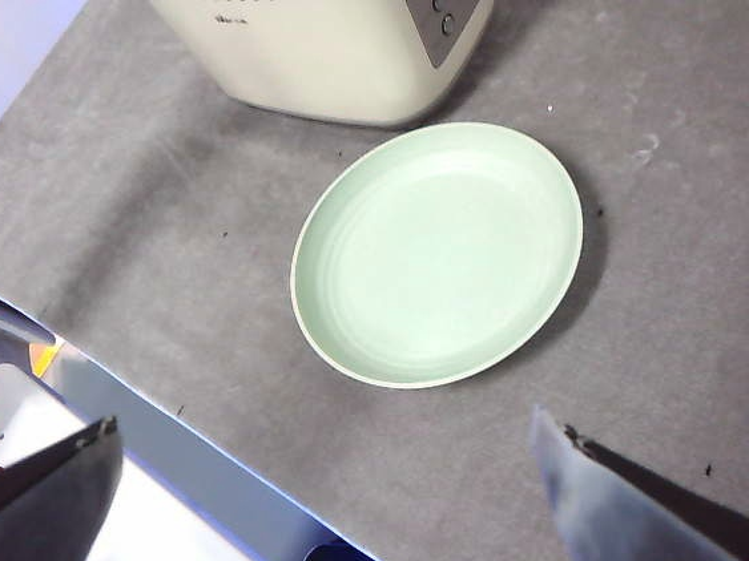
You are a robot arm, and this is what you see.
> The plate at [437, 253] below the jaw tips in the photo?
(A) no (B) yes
A
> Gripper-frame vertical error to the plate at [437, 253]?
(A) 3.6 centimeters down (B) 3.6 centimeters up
A
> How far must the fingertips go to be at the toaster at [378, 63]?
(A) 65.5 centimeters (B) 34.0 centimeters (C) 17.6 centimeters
B
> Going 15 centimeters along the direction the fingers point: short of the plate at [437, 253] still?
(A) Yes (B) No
A
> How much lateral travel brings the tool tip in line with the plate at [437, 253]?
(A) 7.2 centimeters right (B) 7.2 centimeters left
A
